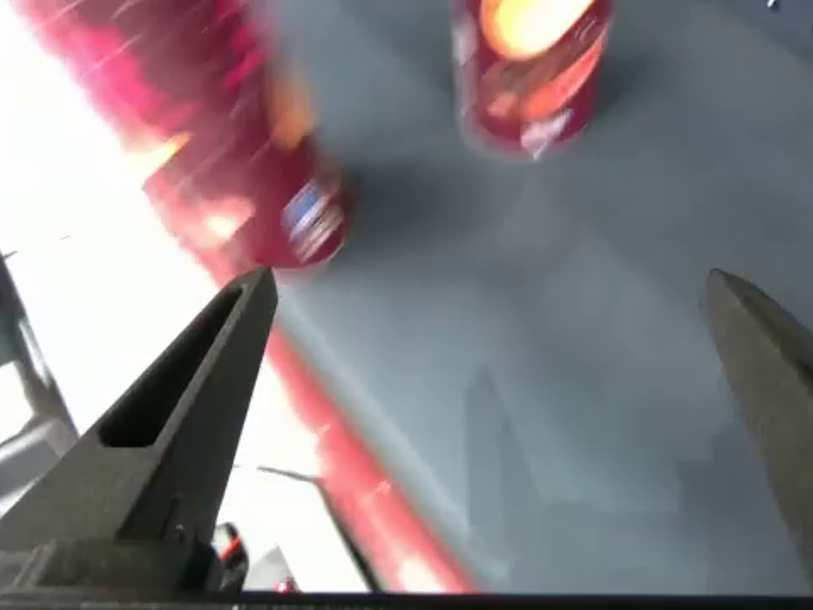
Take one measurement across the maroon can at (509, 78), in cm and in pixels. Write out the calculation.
True size ≈ 6.2 cm
Endpoints: (458, 78), (595, 78)
Size in pixels = 595 − 458 = 137 px
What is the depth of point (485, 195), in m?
0.266
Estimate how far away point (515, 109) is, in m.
0.252
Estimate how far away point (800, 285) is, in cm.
23.5
